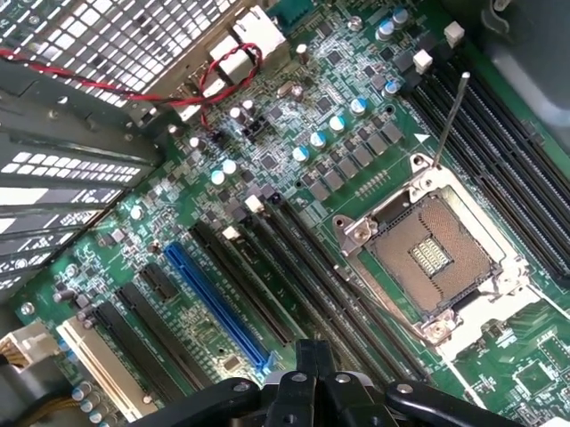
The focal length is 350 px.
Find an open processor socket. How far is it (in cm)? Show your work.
Position in the image: (431, 253)
Edge pixels: (401, 287), (488, 215)
Apparent span = sqrt((488 - 401)**2 + (287 - 215)**2) = 113 px
Real span ~ 6.3 cm
Depth = focal length * real span / apparent span = 350 * 6.3 / 113 = 19.5 cm
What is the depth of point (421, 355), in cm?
20.4
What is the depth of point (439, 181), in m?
0.196
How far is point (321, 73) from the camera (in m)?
0.201
